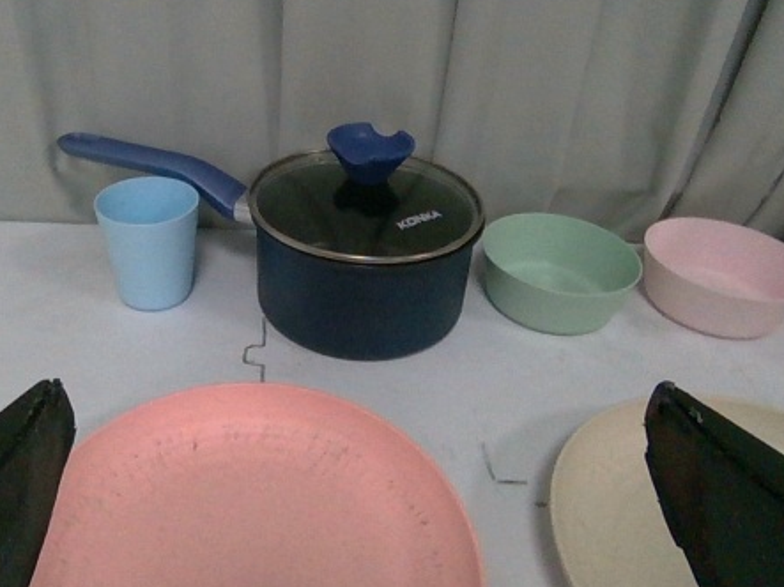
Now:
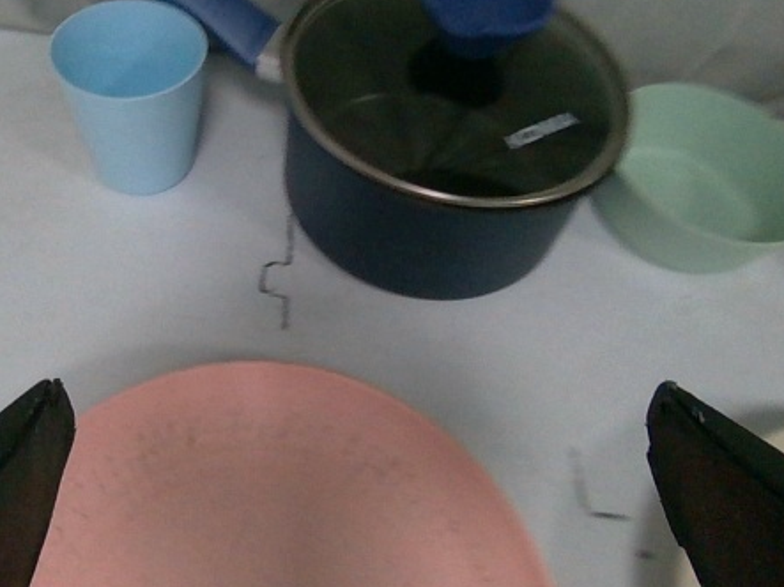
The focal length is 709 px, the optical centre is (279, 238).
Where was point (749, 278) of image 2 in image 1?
[609, 336]
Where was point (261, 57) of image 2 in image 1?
[236, 205]
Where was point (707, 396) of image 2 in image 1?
[582, 406]
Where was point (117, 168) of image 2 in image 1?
[138, 287]
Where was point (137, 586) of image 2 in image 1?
[158, 535]
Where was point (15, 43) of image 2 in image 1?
[60, 229]
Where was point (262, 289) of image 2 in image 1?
[245, 361]
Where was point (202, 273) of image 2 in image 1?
[201, 354]
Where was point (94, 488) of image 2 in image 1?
[126, 476]
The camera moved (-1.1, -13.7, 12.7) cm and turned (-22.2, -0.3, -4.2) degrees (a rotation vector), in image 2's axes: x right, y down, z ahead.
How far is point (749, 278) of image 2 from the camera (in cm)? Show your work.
Same point in image 1: (609, 336)
Lens distortion: small
Corrected for the turn = (609, 336) rotated by (22.2, 0.3, 4.2) degrees = (621, 82)
Shift in y = 82 - 278 = -196 px
Pixels from centre = 82 - 238 = -156 px
Depth = (focal length · move down - pixels from centre · move ahead) / shift = (709 · (-13.7) - (-156) · 12.7) / (-196) = (-9713.3 - (-1981.2)) / (-196) = -7732.1 / (-196) = 39.4 cm
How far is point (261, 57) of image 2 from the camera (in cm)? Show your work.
Same point in image 1: (236, 205)
Lens distortion: small
Corrected for the turn = (236, 205) rotated by (22.2, 0.3, 4.2) degrees = (249, -94)
Shift in y = -94 - 57 = -151 px
Pixels from centre = -94 - 238 = -332 px
Depth = (focal length · move down - pixels from centre · move ahead) / shift = (709 · (-13.7) - (-332) · 12.7) / (-151) = (-9713.3 - (-4216.4)) / (-151) = -5496.9 / (-151) = 36.4 cm
